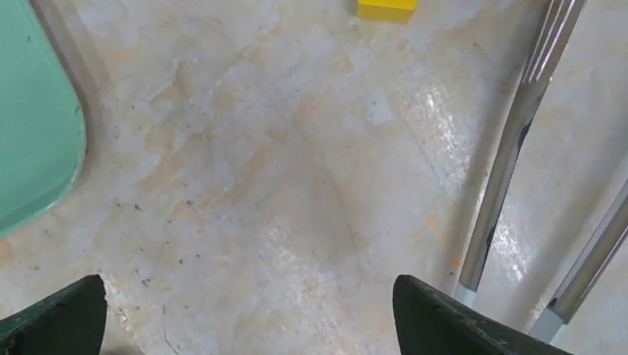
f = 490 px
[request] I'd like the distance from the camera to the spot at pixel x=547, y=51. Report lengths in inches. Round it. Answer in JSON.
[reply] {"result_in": 9}
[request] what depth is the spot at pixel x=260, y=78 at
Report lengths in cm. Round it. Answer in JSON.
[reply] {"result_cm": 25}
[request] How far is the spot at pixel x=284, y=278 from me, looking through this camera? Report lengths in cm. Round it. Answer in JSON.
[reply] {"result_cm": 25}
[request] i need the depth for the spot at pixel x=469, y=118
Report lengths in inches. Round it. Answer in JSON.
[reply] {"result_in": 10}
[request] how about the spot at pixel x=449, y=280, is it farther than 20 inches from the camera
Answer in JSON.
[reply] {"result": false}
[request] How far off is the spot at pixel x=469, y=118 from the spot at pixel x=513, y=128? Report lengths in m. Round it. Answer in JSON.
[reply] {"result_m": 0.02}
